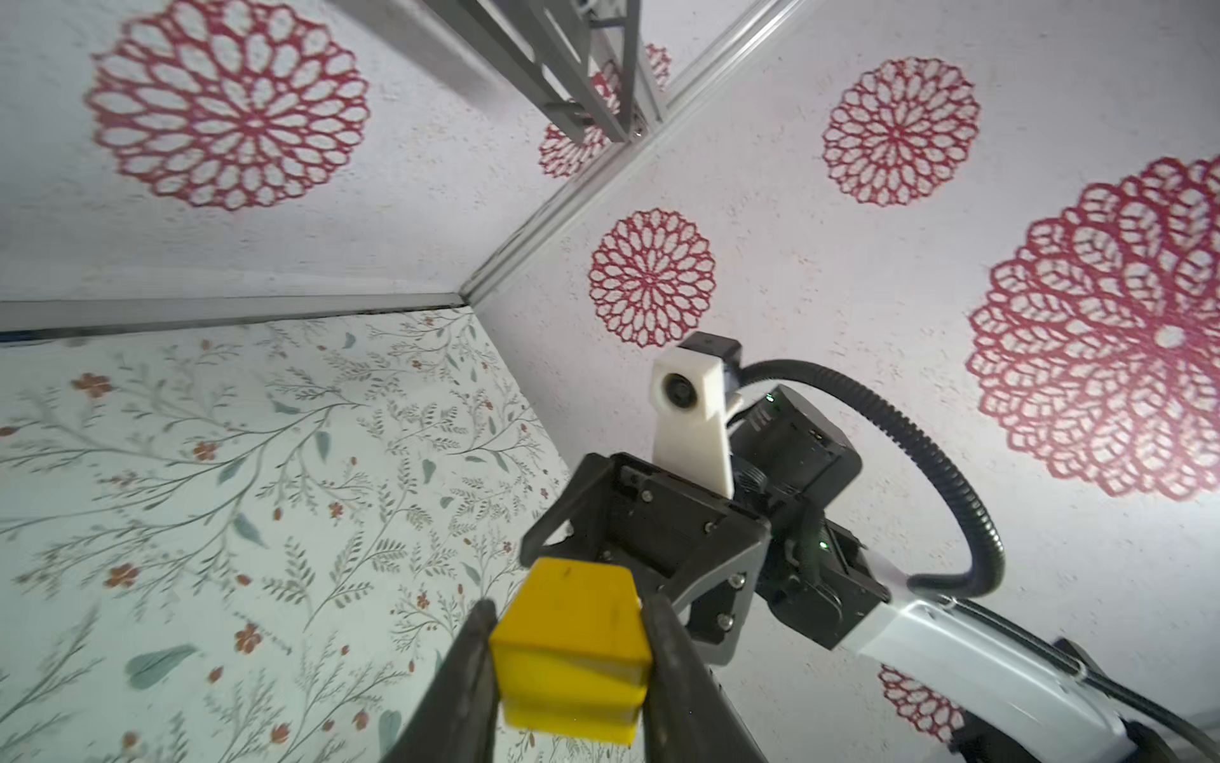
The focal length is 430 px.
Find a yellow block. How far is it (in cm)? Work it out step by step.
Location: (569, 642)
Edge pixels: (492, 634), (651, 660)
Apparent span = √((651 − 492)² + (660 − 634)²) = 161 px
Real span ≈ 2.8 cm
Depth = focal length × real span ÷ apparent span = 430 × 2.8 ÷ 161 = 7.5 cm
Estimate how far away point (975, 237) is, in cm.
54.9
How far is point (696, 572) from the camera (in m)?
0.189
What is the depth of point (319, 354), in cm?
45.3
